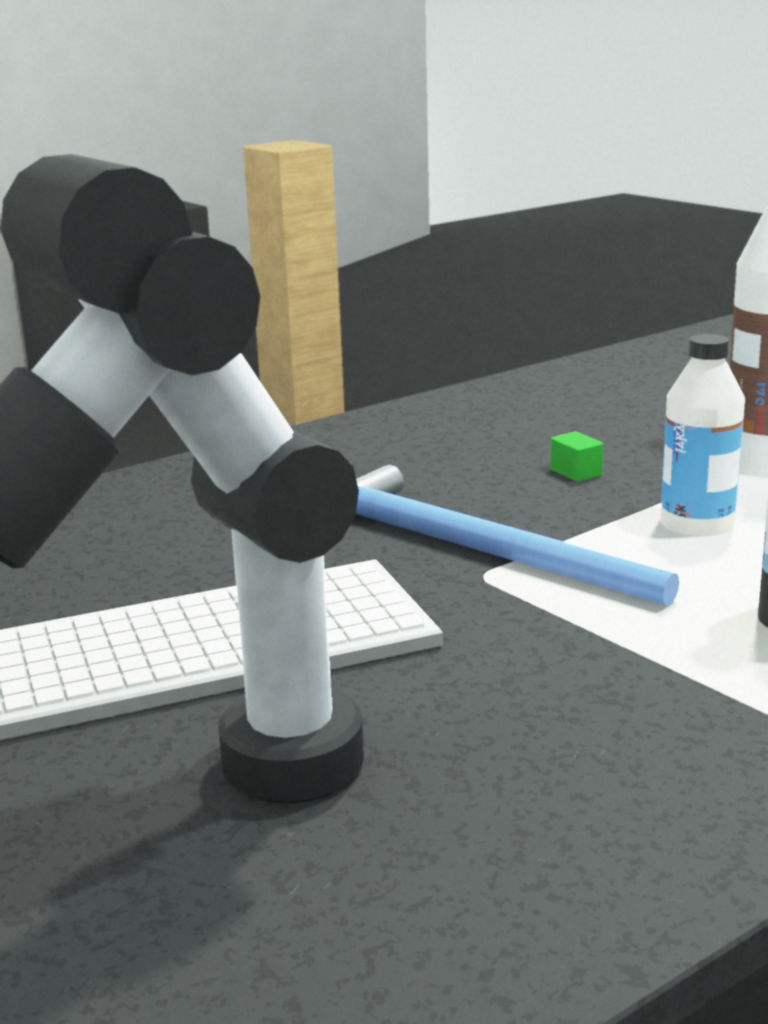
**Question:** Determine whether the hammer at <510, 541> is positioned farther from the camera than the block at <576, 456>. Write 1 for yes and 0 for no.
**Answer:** 0

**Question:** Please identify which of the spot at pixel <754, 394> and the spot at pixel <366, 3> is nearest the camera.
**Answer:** the spot at pixel <754, 394>

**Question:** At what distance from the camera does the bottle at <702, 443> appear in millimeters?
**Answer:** 1025 mm

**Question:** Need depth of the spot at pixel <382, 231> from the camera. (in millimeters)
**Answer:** 5779 mm

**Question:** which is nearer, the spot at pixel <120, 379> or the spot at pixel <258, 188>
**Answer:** the spot at pixel <120, 379>

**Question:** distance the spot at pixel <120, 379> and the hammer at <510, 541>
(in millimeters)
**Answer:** 475 mm

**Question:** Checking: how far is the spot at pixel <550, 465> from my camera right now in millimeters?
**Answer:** 1209 mm

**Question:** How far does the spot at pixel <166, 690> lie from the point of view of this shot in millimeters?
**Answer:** 833 mm

